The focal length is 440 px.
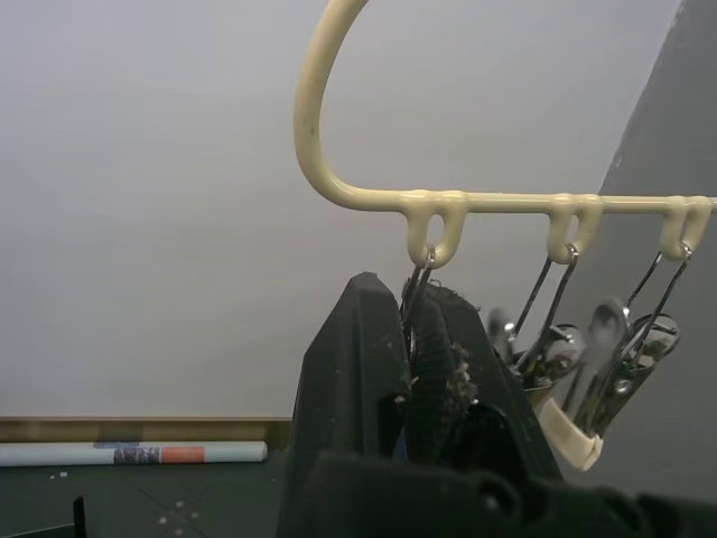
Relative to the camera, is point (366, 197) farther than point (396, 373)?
Yes

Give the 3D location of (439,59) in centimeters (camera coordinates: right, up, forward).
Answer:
(9.8, 25.5, 52.9)

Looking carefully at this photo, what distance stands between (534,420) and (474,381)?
1.0 cm

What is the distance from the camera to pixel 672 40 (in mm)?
574

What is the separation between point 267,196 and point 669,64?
56.5 cm

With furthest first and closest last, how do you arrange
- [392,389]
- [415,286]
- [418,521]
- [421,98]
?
[421,98] > [415,286] > [392,389] > [418,521]

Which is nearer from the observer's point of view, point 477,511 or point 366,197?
point 477,511

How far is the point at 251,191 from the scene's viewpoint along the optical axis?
22.26 inches

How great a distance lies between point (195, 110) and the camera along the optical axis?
20.02 inches

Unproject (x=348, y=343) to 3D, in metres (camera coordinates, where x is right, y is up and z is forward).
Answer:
(-0.002, -0.012, 0.071)

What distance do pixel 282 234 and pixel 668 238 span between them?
0.501 metres

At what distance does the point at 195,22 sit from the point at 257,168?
16.9 centimetres

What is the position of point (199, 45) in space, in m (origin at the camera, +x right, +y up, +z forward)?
(-0.173, 0.246, 0.475)

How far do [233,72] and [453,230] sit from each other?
18.75 inches

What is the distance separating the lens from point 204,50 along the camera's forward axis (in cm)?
47.8

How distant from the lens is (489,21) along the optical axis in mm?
518

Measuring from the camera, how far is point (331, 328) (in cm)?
7.7

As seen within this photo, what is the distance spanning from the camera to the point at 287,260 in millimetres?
619

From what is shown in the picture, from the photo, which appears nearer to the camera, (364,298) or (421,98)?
(364,298)

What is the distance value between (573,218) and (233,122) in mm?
477

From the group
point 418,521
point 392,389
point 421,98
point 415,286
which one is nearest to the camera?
point 418,521

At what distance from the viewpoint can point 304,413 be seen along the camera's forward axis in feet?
0.212

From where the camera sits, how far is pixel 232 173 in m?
0.551
